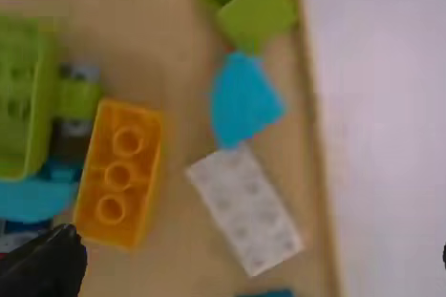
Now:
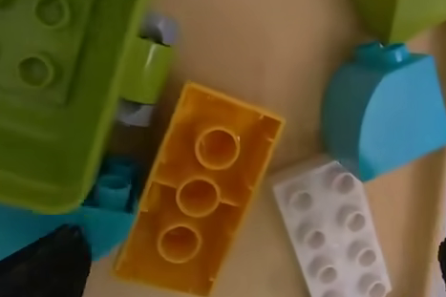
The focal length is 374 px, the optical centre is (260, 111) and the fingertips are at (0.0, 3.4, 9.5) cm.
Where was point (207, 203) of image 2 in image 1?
[126, 181]
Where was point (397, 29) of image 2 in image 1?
[239, 42]
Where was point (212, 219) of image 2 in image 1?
[131, 190]
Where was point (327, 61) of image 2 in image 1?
[210, 73]
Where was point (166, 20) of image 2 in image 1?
[92, 65]
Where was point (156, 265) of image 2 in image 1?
[98, 226]
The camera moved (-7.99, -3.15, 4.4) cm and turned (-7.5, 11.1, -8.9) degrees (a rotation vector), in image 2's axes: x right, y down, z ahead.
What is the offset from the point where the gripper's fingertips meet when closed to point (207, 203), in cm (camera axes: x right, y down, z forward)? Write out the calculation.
In image 1: (126, 181)
Lens distortion: small
Without the rotation = (126, 181) rotated by (7.5, -11.1, 8.9) degrees = (33, 106)
Shift in x = 33 - 207 = -174 px
Pixels from centre = 33 - 260 = -227 px
Depth = (focal length * move right - pixels from centre * move ahead) / shift = (374 * (-7.99) - (-227) * 4.4) / (-174) = (-2988.26 - (-998.8)) / (-174) = -1989.46 / (-174) = 11.4 cm
Right of the camera = (x - centre x) * depth / focal length = (207 - 260) * 11.4 / 374 = -1.6 cm
Down from the camera = (y - centre y) * depth / focal length = (203 - 111) * 11.4 / 374 = 2.8 cm
From the fingertips = (right, down, depth) - fingertips = (-1.6, 2.8, 11.4) - (0.0, 3.4, 9.5) = (-1.6, -0.6, 1.9) cm
Between the fingers? no
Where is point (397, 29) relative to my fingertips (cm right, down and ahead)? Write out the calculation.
In image 1: (239, 42)
Lens distortion: small
Without the rotation = (239, 42) rotated by (7.5, -11.1, 8.9) degrees = (179, -21)
Shift in x = 179 - 397 = -218 px
Pixels from centre = 179 - 260 = -81 px
Depth = (focal length * move right - pixels from centre * move ahead) / shift = (374 * (-7.99) - (-81) * 4.4) / (-218) = (-2988.26 - (-356.4)) / (-218) = -2631.86 / (-218) = 12.1 cm
Right of the camera = (x - centre x) * depth / focal length = (397 - 260) * 12.1 / 374 = 4.4 cm
Down from the camera = (y - centre y) * depth / focal length = (29 - 111) * 12.1 / 374 = -2.7 cm
From the fingertips = (right, down, depth) - fingertips = (4.4, -2.7, 12.1) - (0.0, 3.4, 9.5) = (4.4, -6.1, 2.6) cm
Between the fingers? no
